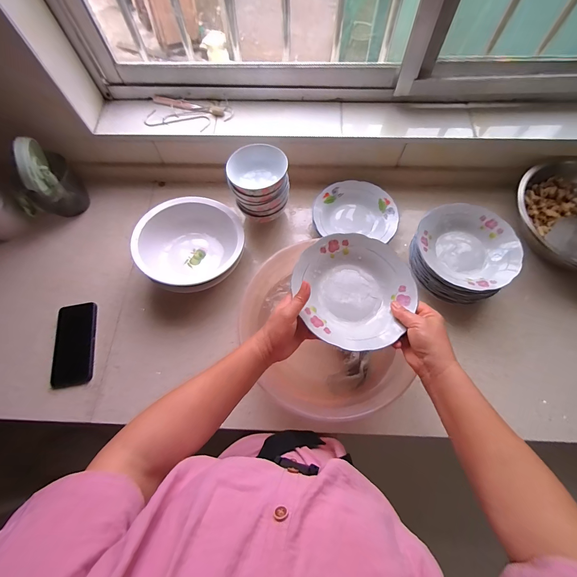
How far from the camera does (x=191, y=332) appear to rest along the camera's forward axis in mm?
652

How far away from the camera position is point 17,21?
0.500 meters

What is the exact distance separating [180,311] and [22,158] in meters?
0.448

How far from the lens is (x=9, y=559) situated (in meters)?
0.206

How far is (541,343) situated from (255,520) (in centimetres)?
65.0

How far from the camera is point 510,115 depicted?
27.17 inches

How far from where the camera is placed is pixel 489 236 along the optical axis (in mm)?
589

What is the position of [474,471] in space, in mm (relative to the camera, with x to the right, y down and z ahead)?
(210, 207, 323)

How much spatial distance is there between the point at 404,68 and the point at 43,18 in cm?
72.1

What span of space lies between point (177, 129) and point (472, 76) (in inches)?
27.03

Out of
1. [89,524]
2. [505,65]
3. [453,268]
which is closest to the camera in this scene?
[89,524]

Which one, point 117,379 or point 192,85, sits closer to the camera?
point 117,379

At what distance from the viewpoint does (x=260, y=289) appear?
0.549 meters

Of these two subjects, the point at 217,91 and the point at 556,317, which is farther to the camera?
the point at 217,91

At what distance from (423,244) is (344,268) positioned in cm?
20.1

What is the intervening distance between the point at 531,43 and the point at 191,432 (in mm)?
980

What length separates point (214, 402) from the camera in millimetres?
366

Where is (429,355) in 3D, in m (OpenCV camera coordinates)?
(0.189, 0.090, 0.384)

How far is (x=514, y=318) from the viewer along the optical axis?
1.982 ft

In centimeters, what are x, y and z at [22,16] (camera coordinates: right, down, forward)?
(-47.4, -48.5, 51.0)

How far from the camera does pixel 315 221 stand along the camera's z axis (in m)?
0.674

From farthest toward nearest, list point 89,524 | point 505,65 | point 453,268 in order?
point 505,65 > point 453,268 > point 89,524

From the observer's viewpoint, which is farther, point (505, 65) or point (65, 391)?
point (505, 65)
